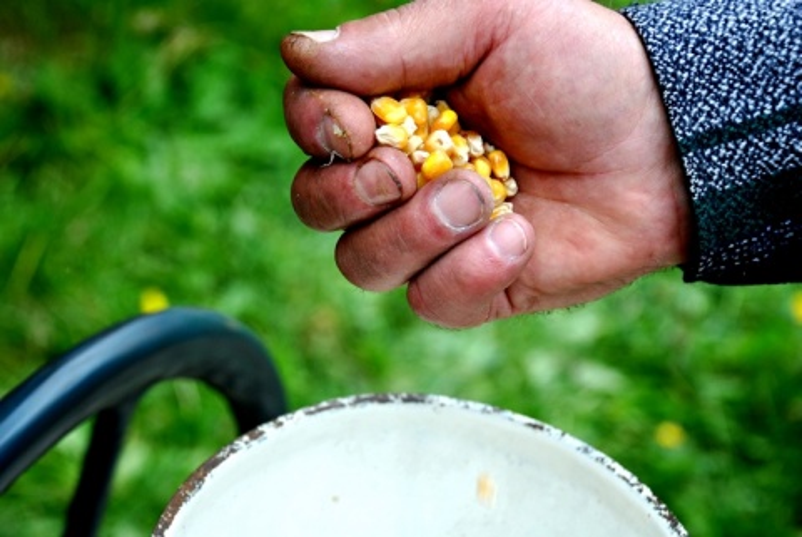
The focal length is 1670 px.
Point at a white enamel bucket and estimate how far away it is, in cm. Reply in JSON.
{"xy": [410, 480], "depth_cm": 53.5}
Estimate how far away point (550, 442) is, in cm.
52.3
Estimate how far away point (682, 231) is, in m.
0.671
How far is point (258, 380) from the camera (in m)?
0.615
